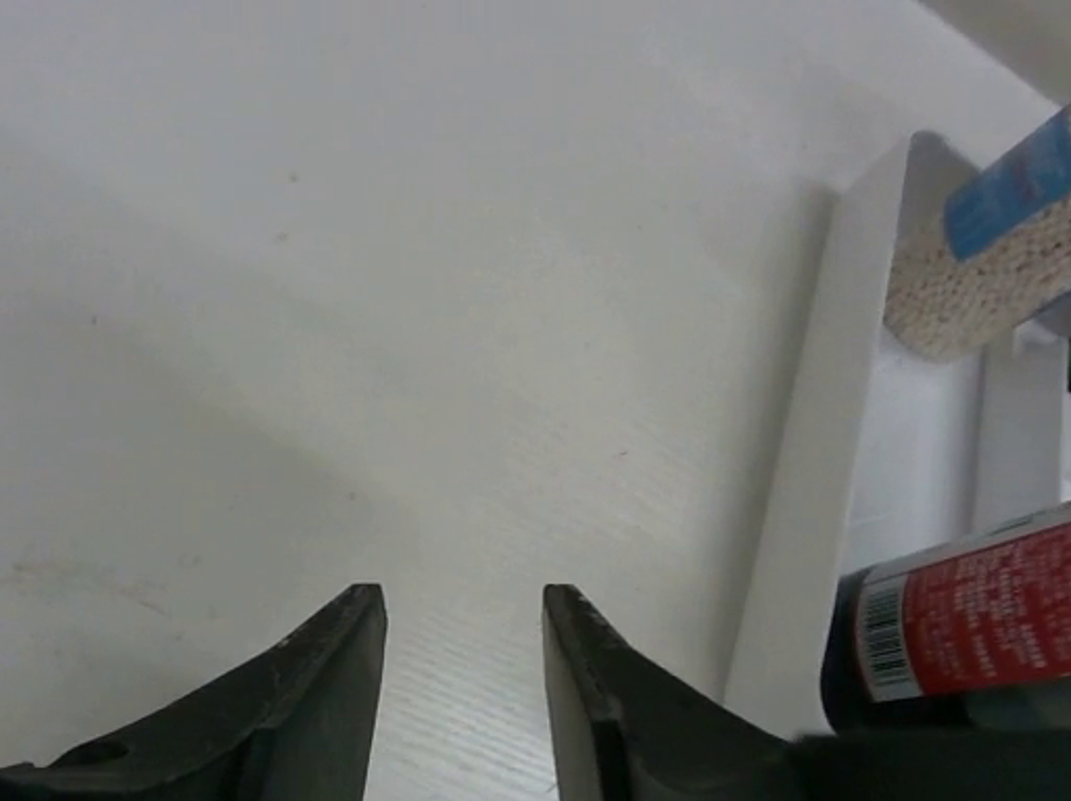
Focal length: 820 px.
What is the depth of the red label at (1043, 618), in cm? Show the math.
Physical size: about 3.5 cm
Endpoints: (1029, 535), (1054, 677)
Apparent size = sqrt((1054 - 1029)^2 + (677 - 535)^2) = 144 px
Depth = focal length * physical size / apparent size = 820 * 3.5 / 144 = 19.9 cm
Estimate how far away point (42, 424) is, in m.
0.211
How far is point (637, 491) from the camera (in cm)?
27.2
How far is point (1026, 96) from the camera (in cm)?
46.5
